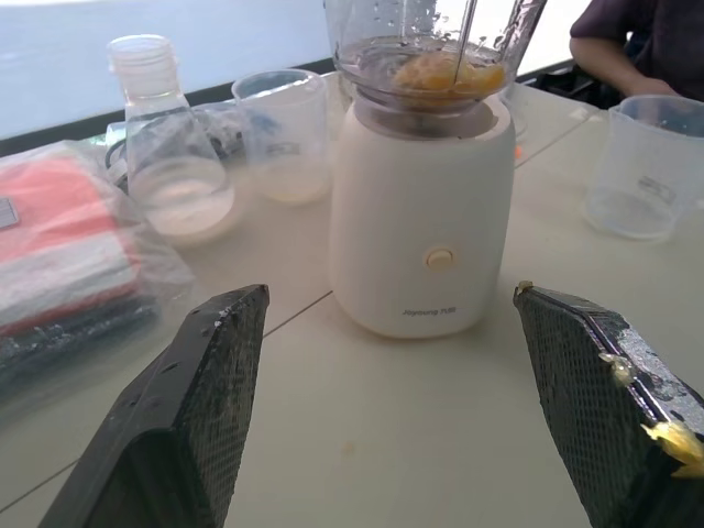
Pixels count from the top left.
Query: Which of point [128, 405] or point [482, 240] is the shorter distance from the camera?
Result: Point [128, 405].
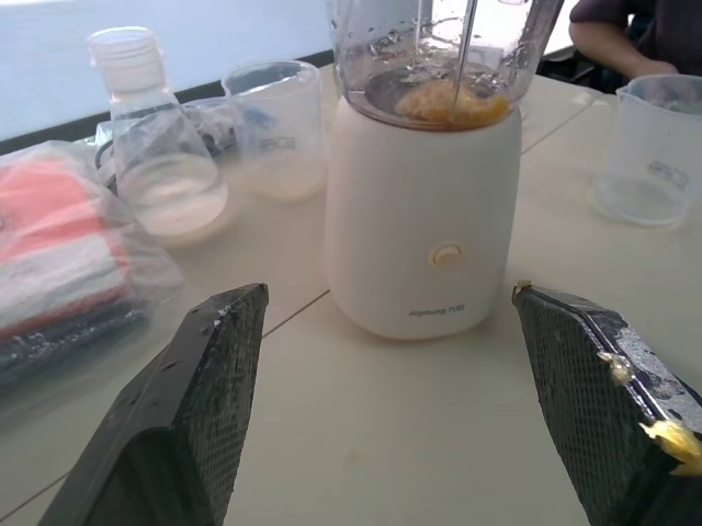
Query: Which of point [228, 308] or point [653, 162] is the shorter distance from the camera?
Result: Point [228, 308].
